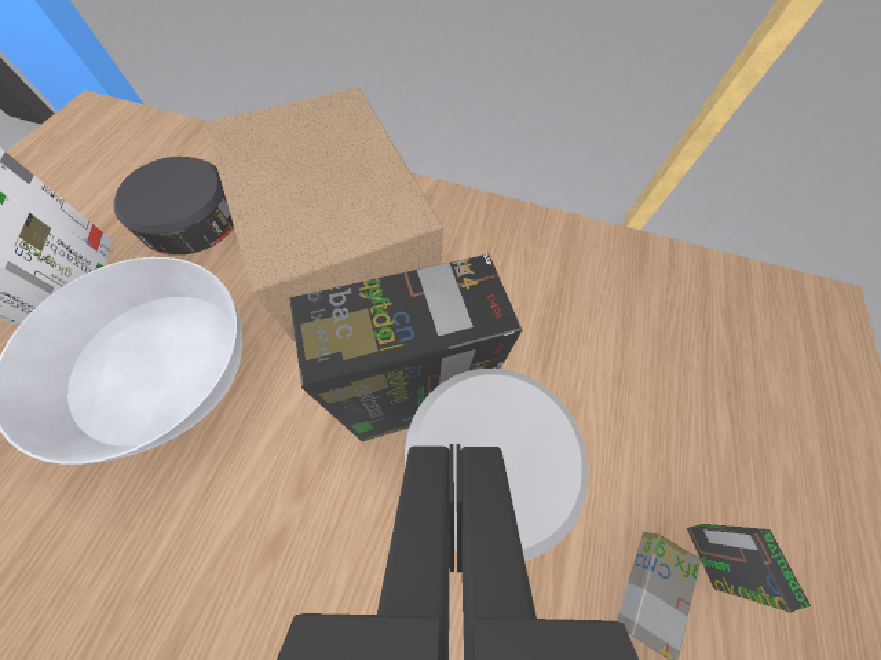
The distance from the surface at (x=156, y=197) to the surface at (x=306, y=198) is 0.144m.
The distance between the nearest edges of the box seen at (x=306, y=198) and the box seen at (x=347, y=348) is 0.054m.
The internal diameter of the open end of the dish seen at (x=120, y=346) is 0.139m.
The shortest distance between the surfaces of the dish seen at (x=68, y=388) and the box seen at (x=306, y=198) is 0.023m.
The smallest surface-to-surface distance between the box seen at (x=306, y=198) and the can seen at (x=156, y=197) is 0.007m.
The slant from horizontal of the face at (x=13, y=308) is 90 degrees.
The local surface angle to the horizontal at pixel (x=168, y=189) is 0 degrees.
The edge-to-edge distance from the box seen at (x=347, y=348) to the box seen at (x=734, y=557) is 0.149m.
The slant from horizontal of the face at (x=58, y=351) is 65 degrees.
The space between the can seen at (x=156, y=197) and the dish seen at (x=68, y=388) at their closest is 0.027m.
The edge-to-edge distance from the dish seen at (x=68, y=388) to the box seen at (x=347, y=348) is 0.072m.
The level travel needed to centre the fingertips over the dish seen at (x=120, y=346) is 0.220m.
